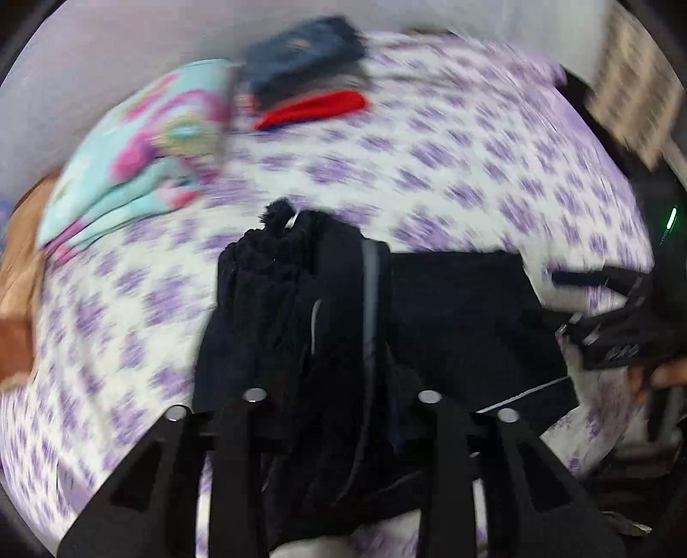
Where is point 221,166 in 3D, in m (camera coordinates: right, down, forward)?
(-0.184, -0.179, 0.350)

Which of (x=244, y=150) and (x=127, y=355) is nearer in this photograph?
(x=127, y=355)

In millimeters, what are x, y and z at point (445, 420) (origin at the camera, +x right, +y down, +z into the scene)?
(30, 40, 65)

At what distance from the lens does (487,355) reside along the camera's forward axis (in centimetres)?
21.4

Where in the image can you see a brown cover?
[16,274]

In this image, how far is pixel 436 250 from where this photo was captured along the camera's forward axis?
0.29 meters

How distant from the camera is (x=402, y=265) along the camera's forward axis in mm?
265

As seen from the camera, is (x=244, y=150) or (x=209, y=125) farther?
(x=244, y=150)

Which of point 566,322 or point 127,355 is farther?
point 127,355

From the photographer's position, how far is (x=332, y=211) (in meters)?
0.32

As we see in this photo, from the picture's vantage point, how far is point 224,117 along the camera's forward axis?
37.2cm

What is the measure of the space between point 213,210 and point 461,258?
31.8 centimetres

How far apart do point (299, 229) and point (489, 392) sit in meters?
0.21

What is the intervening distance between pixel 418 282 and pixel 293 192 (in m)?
0.21

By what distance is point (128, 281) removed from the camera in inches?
11.07

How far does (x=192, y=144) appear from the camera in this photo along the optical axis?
0.935ft

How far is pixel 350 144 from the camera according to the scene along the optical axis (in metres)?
0.39

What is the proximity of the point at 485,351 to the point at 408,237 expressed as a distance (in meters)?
0.15

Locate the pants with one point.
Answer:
(300, 300)
